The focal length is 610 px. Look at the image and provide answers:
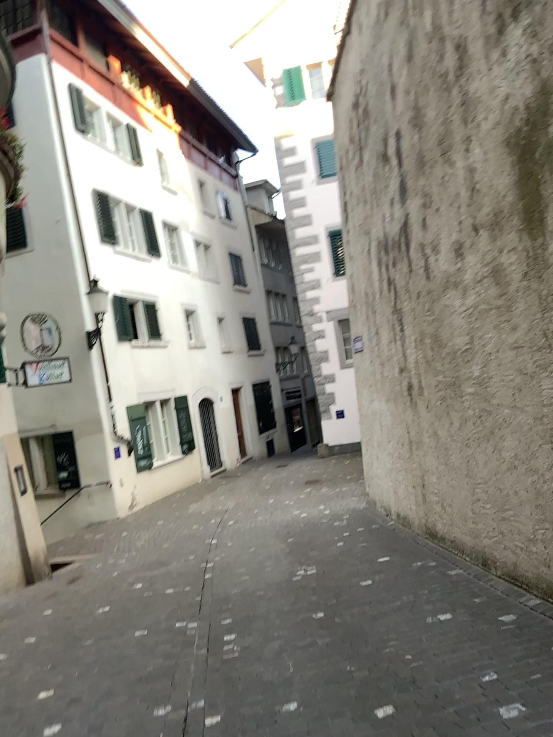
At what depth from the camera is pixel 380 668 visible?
10.9 feet

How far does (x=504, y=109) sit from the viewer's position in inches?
148

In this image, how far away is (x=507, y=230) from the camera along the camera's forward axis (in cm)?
388

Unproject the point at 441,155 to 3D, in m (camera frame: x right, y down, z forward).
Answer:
(1.34, -1.66, 4.95)

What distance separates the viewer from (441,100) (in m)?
4.85

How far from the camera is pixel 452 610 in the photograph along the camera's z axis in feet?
13.1

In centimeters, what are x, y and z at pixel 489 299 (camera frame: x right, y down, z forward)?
(146, -42, 418)

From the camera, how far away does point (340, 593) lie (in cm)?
484

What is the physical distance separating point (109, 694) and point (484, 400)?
3098 mm

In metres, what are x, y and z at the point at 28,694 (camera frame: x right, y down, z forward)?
(-1.49, 2.02, 3.72)

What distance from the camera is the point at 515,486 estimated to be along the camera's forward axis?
4.29 meters

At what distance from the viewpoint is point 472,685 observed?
289 centimetres

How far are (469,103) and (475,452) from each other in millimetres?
2522

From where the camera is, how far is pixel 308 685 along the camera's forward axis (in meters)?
3.28
